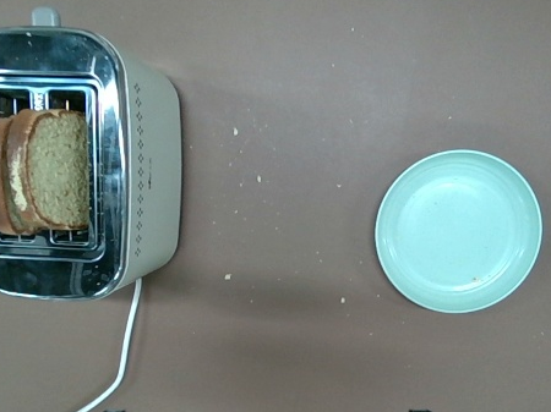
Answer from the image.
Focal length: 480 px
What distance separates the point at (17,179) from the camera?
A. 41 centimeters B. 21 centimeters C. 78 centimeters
A

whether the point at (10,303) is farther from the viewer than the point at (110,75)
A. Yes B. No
A

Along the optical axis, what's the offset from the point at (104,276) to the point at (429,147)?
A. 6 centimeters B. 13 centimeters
B

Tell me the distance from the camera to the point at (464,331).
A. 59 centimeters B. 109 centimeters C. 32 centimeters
A

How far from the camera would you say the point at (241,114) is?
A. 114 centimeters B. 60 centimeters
B

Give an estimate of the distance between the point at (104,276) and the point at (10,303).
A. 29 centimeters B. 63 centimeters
A

